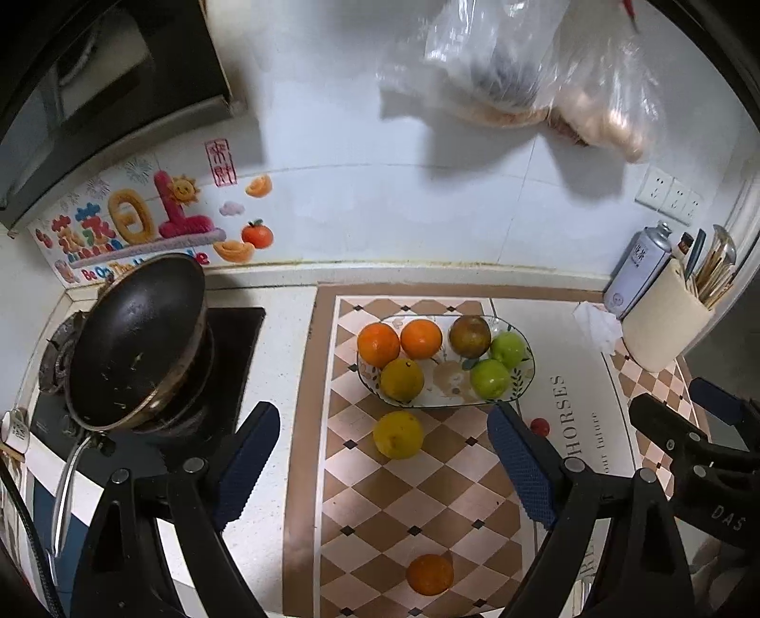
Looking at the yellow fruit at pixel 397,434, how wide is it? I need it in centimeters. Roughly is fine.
6 cm
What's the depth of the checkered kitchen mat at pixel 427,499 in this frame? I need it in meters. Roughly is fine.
0.32 m
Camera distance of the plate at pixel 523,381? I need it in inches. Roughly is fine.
16 in
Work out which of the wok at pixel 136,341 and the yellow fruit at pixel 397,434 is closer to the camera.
the yellow fruit
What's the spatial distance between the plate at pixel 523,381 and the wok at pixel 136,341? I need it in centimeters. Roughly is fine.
64 cm
